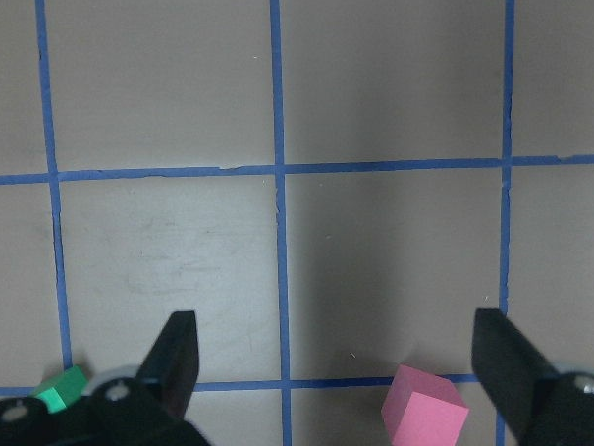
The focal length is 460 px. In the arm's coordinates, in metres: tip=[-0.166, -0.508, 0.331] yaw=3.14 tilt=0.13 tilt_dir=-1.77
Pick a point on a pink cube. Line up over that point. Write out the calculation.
Pink cube: at (424, 417)
Spot straight below the gripper: (311, 221)
Offset right in the picture ≈ 0.105 m
Offset up in the picture ≈ -0.187 m
Picture right, in the arm's axes = (cos(yaw), sin(yaw)) = (cos(3.14), sin(3.14)) = (-1.000, 0.002)
Picture up, in the arm's axes = (-sin(yaw), cos(yaw)) = (-0.002, -1.000)
Move = offset right × picture right + offset up × picture up = 0.105 × (-1.000, 0.002) + (-0.187) × (-0.002, -1.000) = (-0.105, 0.187) m
New position = tip + move = (-0.166, -0.508) + (-0.105, 0.187) = (-0.271, -0.321) m
Length of the move = √((-0.105)² + 0.187²) = 0.214 m
Already lined up (within 0.02 m)? 0.214 ≥ 0.02, so no
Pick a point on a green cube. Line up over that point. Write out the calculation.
Green cube: at (61, 396)
Spot straight below the gripper: (311, 221)
Offset right in the picture ≈ -0.251 m
Offset up in the picture ≈ -0.165 m
Picture right, in the arm's axes = (cos(yaw), sin(yaw)) = (cos(3.14), sin(3.14)) = (-1.000, 0.002)
Picture up, in the arm's axes = (-sin(yaw), cos(yaw)) = (-0.002, -1.000)
Move = offset right × picture right + offset up × picture up = -0.251 × (-1.000, 0.002) + (-0.165) × (-0.002, -1.000) = (0.251, 0.164) m
New position = tip + move = (-0.166, -0.508) + (0.251, 0.164) = (0.085, -0.344) m
Length of the move = √(0.251² + 0.164²) = 0.300 m
Already lined up (within 0.02 m)? 0.300 ≥ 0.02, so no
